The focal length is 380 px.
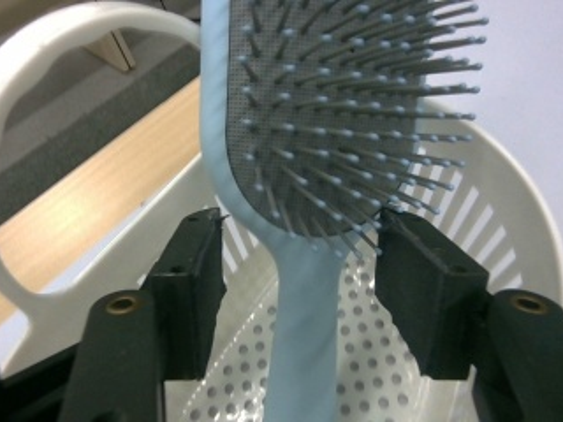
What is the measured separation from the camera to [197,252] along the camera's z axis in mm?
79

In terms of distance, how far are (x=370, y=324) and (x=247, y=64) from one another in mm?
146

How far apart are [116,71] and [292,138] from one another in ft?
5.709

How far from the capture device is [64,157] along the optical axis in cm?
131.0

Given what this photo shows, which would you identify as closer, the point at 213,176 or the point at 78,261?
the point at 213,176

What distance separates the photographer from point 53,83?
1.579 metres

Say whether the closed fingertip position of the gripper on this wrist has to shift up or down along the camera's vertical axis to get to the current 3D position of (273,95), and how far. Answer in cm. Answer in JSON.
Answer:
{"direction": "up", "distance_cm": 3.3}

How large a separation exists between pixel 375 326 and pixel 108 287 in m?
0.124

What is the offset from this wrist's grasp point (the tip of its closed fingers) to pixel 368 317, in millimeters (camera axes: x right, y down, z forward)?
(37, 45, 75)

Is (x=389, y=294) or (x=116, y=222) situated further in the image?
(x=116, y=222)

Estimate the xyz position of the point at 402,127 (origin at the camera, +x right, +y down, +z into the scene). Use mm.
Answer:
(28, -19, 89)

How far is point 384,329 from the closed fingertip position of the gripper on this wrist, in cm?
9.7

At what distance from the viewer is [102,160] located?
320mm

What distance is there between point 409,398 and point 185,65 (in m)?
1.602

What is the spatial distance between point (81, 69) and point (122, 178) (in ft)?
5.316

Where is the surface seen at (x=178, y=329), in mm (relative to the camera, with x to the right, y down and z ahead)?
(-20, 23, 73)

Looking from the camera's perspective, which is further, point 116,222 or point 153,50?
point 153,50

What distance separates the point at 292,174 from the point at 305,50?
0.027 metres

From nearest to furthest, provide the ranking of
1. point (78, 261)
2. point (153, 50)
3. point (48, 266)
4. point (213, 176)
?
point (213, 176)
point (78, 261)
point (48, 266)
point (153, 50)

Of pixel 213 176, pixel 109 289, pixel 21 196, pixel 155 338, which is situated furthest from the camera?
pixel 21 196

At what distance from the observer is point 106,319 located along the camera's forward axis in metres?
0.063

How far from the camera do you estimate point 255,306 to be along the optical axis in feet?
0.649

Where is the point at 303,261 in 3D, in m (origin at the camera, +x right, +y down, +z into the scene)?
(0.005, 0.012, 0.094)

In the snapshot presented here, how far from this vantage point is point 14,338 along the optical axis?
20.9 cm

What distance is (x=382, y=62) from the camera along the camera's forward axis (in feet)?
0.271

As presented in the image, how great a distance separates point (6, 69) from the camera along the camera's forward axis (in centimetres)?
7.2

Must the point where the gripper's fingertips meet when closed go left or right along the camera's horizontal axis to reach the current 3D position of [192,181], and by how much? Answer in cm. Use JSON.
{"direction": "left", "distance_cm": 3.7}
